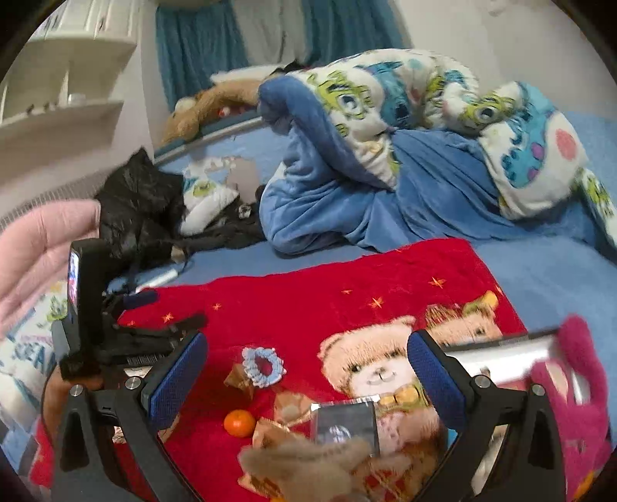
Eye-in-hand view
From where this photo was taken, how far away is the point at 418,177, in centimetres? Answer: Looks like 56 cm.
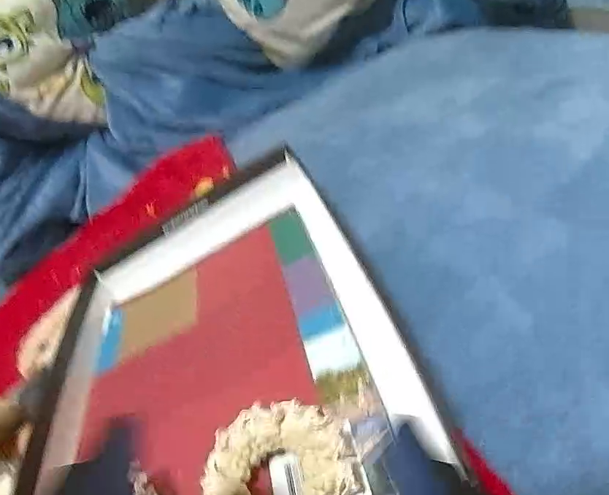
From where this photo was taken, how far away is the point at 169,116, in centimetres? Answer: Looks like 72 cm.
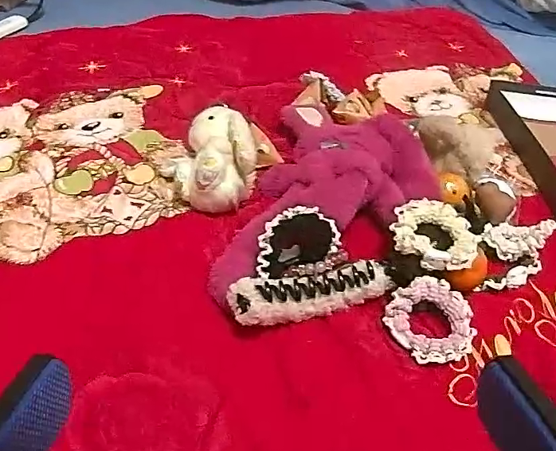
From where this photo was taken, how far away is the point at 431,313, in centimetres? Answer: Looks like 36 cm.
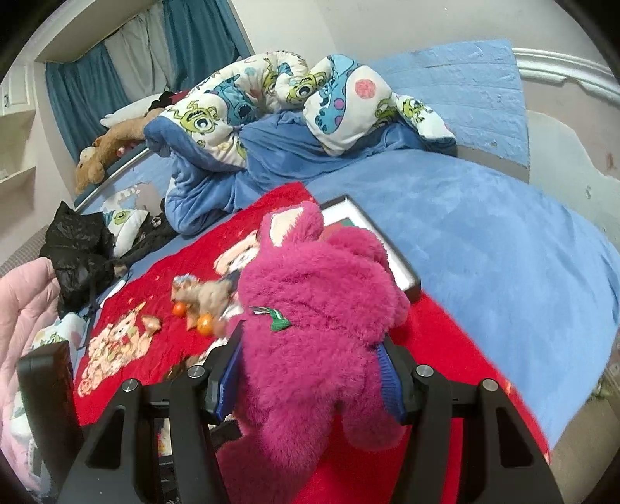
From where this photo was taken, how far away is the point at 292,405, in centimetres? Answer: Looks like 8 cm.
